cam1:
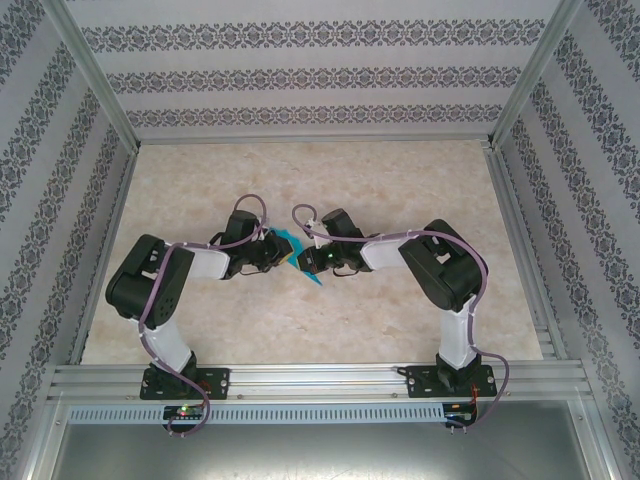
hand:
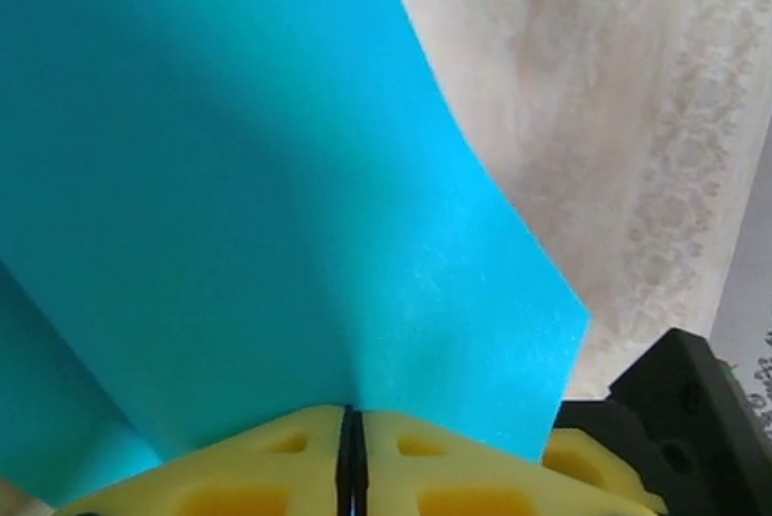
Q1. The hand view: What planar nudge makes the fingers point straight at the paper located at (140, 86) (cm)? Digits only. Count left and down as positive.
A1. [2.0, -5.1]

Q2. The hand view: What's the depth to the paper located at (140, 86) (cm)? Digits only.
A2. 6.5

